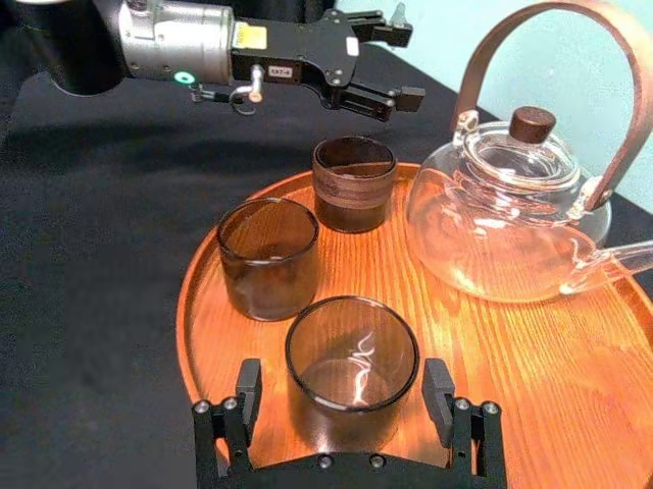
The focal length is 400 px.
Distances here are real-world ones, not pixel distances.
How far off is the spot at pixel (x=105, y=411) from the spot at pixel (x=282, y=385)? I get 103 mm.
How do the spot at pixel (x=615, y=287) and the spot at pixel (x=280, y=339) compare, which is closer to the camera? The spot at pixel (x=280, y=339) is the nearer one.
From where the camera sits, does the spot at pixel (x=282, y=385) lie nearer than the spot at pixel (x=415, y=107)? Yes.
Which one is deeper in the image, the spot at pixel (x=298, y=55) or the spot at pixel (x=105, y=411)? The more distant is the spot at pixel (x=298, y=55).
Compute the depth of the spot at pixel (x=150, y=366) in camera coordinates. 254 mm, roughly.
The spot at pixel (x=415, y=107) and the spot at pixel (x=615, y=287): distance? approx 209 mm
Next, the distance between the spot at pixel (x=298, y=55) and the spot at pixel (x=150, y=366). About 246 mm, straight-line.
